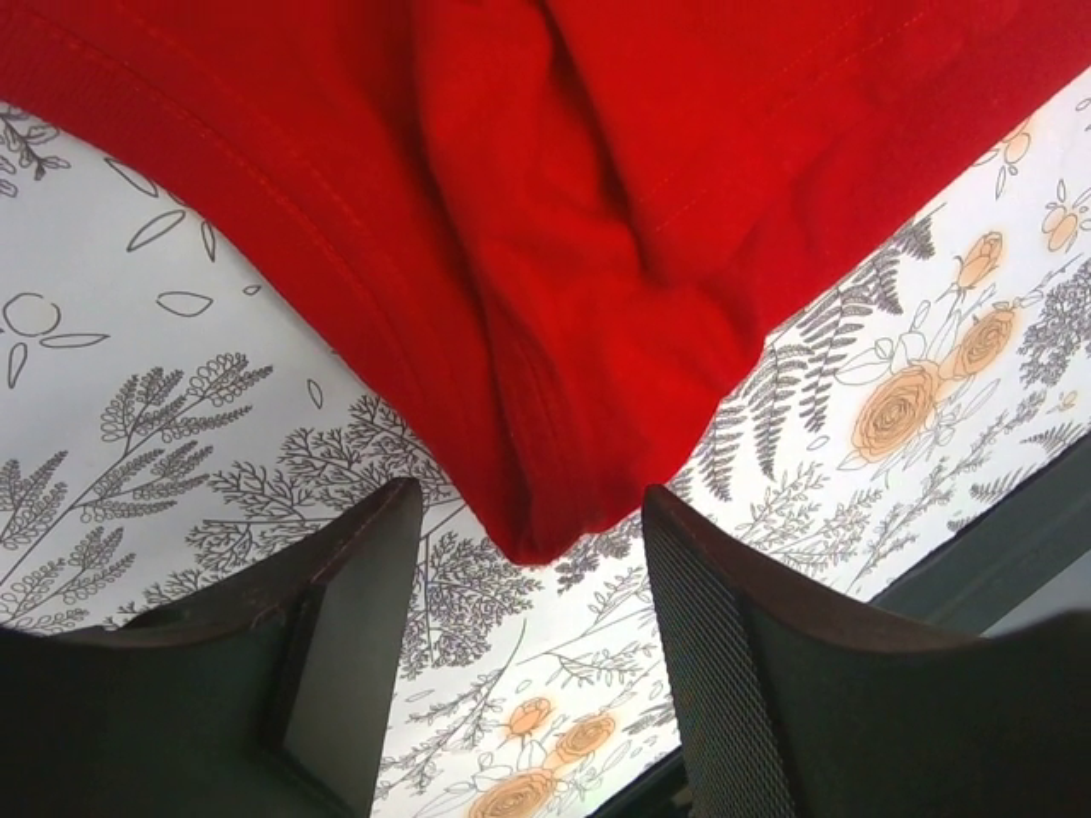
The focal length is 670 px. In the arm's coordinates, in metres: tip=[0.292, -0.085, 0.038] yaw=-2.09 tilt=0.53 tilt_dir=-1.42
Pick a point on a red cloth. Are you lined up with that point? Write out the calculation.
Red cloth: at (548, 213)
Going straight down, the gripper lands at: (524, 493)
Gap right in the image ≈ 0.007 m
Gap up in the image ≈ 0.060 m
Image right, in the arm's axes = (cos(yaw), sin(yaw)) = (cos(-2.09), sin(-2.09)) = (-0.496, -0.868)
Image up, in the arm's axes = (-sin(yaw), cos(yaw)) = (0.868, -0.496)
Move = gap right × image right + gap up × image up = 0.007 × (-0.496, -0.868) + 0.060 × (0.868, -0.496) = (0.049, -0.036) m
New position = tip + move = (0.292, -0.085) + (0.049, -0.036) = (0.341, -0.121) m
Length of the move = √(0.049² + (-0.036)²) = 0.061 m
Lined up (within 0.02 m)? 0.061 ≥ 0.02, so no
